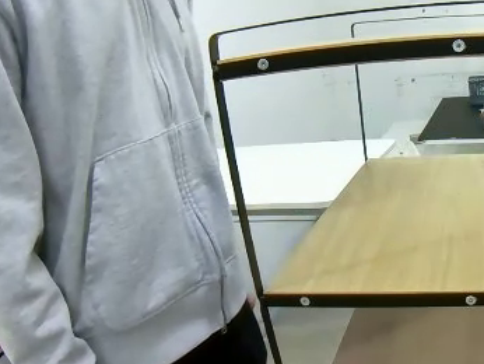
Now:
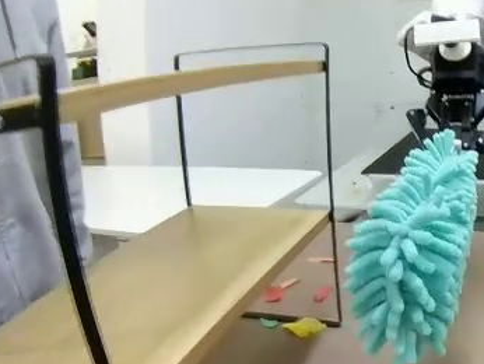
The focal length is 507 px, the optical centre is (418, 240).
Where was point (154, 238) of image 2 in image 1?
[368, 182]
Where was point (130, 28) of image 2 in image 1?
hidden
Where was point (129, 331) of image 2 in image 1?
[439, 240]
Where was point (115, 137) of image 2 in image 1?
hidden
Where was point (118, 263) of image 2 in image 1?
[357, 201]
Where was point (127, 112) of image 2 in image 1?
hidden
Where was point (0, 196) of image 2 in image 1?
[186, 158]
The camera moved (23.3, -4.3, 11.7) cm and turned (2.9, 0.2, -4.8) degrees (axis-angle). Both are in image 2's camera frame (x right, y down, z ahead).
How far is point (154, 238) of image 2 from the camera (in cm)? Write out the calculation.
Same point in image 1: (368, 182)
Lens distortion: too large to triangulate
Depth by eye ≈ 50.8 cm
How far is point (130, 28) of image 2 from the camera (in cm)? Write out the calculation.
Same point in image 1: hidden, so can't triangulate
Depth by eye ≈ 163.7 cm
